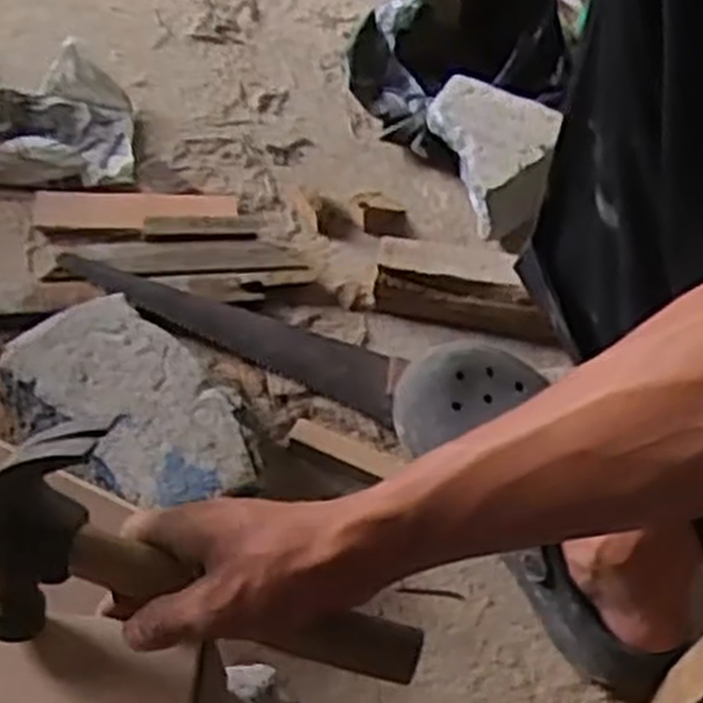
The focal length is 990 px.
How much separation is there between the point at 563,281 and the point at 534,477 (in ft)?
0.763

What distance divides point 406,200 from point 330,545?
21.94 inches

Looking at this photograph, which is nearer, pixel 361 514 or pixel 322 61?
pixel 361 514

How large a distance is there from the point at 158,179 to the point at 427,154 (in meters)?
0.244

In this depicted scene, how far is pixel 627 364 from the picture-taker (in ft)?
1.197

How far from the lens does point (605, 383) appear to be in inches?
14.40

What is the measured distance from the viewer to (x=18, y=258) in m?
0.859

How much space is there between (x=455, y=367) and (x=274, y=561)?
0.311 m

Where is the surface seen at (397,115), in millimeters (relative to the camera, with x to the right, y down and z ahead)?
(43, -216, 948)

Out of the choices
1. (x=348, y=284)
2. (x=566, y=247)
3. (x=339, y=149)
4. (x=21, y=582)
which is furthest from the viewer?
(x=339, y=149)

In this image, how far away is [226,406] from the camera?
27.61 inches

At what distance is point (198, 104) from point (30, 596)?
0.632m

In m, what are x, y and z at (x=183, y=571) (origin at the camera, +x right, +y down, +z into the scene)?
(-0.076, 0.099, 0.438)

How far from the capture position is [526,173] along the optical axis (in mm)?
857

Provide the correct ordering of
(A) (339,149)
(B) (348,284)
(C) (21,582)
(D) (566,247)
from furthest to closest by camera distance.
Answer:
1. (A) (339,149)
2. (B) (348,284)
3. (D) (566,247)
4. (C) (21,582)

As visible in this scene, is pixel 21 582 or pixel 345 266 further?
pixel 345 266

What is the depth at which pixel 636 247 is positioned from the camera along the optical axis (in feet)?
1.520

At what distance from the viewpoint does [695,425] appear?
34.6 centimetres

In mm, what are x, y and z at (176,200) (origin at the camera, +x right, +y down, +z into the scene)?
(-152, -129, 888)

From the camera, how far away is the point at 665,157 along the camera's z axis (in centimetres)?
41.9

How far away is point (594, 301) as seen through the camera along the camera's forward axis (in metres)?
0.562

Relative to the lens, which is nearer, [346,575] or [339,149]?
[346,575]

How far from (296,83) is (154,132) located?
5.86 inches
